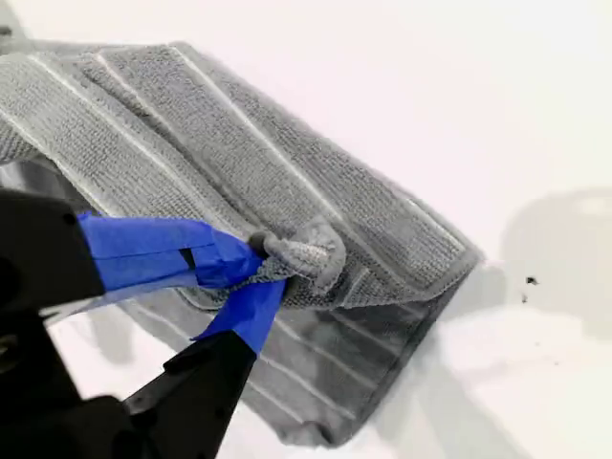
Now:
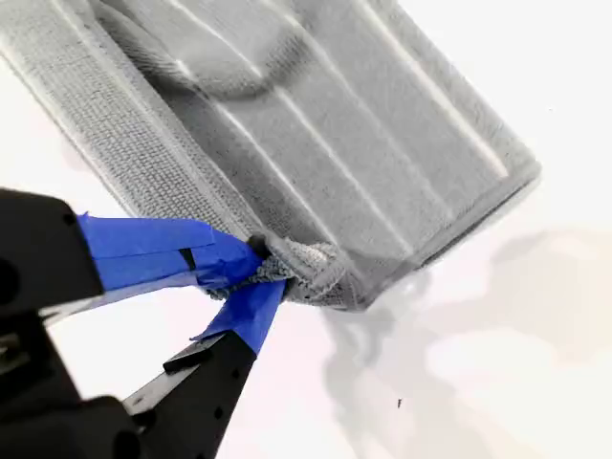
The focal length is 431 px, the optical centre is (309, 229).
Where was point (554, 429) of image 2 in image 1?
out of view
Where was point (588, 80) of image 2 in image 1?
[436, 333]
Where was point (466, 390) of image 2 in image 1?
out of view
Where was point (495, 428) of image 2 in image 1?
out of view
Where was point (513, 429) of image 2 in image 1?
out of view
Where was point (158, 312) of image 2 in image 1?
out of view
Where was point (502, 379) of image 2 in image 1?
out of view
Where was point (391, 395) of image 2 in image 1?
out of view
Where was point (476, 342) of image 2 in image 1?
out of view
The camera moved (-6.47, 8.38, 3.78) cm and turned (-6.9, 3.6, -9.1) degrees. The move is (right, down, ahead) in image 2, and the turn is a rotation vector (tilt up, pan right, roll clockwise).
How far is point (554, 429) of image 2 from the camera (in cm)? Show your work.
Same point in image 1: out of view, so can't triangulate
Depth by eye ≈ 18.0 cm
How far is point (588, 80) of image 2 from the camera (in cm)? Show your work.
Same point in image 1: (436, 333)
Lens distortion: small
Without the rotation = (436, 333) rotated by (6.9, -3.6, 9.1) degrees = (391, 294)
Disparity in y = 294 - 80 = 214 px
Pixels from centre = 294 - 229 = 65 px
Depth = (focal length · move down - pixels from centre · move ahead) / disparity = (431 · 8.38 - 65 · 3.78) / 214 = (3611.78 - 245.7) / 214 = 3366.08 / 214 = 15.7 cm
